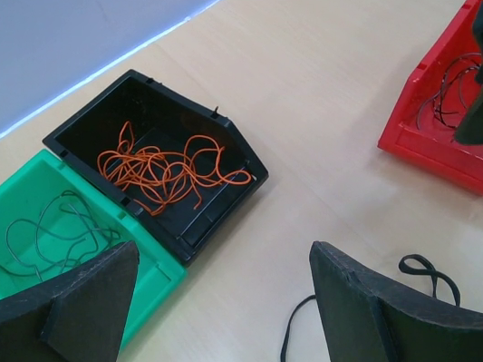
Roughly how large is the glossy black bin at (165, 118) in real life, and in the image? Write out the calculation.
Real span ≈ 17.8 cm
Edge pixels: (96, 97), (231, 212)
Span in the image = √((231 - 96)² + (212 - 97)²) = 177 px
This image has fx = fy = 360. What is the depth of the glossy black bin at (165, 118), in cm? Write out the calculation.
Distance = focal length · real span / span in the image = 360 · 17.8 / 177 = 36.2 cm
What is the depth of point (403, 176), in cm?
35.1
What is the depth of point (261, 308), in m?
0.317
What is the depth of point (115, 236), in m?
0.364
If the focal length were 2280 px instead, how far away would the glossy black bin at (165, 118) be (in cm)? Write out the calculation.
Distance = focal length · real span / span in the image = 2280 · 17.8 / 177 = 229.3 cm
